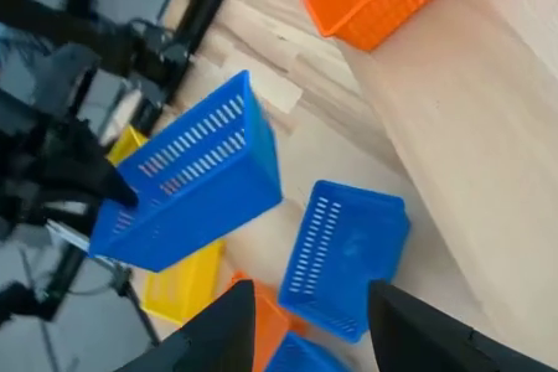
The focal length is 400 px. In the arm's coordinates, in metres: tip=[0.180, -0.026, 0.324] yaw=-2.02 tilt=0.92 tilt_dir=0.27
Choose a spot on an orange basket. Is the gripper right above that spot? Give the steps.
Orange basket: pixel (357, 20)
Going straight down, the gripper lands at: (499, 321)
Offset right in the picture ≈ -0.053 m
Offset up in the picture ≈ 0.221 m
Picture right, in the arm's axes = (cos(yaw), sin(yaw)) = (cos(-2.02), sin(-2.02)) = (-0.434, -0.901)
Picture up, in the arm's axes = (-sin(yaw), cos(yaw)) = (0.901, -0.434)
Move = offset right · picture right + offset up · picture up = -0.053 · (-0.434, -0.901) + 0.221 · (0.901, -0.434) = (0.222, -0.048) m
Target = tip + move = (0.180, -0.026) + (0.222, -0.048) = (0.402, -0.074) m
Length of the move = √(0.222² + (-0.048)²) = 0.227 m
Lined up (within 0.02 m)? 0.227 ≥ 0.02, so no
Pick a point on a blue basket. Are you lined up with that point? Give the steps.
Blue basket: pixel (200, 180)
Going straight down, the gripper lands at: (499, 321)
Offset right in the picture ≈ -0.124 m
Offset up in the picture ≈ 0.085 m
Picture right, in the arm's axes = (cos(yaw), sin(yaw)) = (cos(-2.02), sin(-2.02)) = (-0.434, -0.901)
Picture up, in the arm's axes = (-sin(yaw), cos(yaw)) = (0.901, -0.434)
Move = offset right · picture right + offset up · picture up = -0.124 · (-0.434, -0.901) + 0.085 · (0.901, -0.434) = (0.130, 0.075) m
Target = tip + move = (0.180, -0.026) + (0.130, 0.075) = (0.310, 0.049) m
Length of the move = √(0.130² + 0.075²) = 0.150 m
Lined up (within 0.02 m)? 0.150 ≥ 0.02, so no
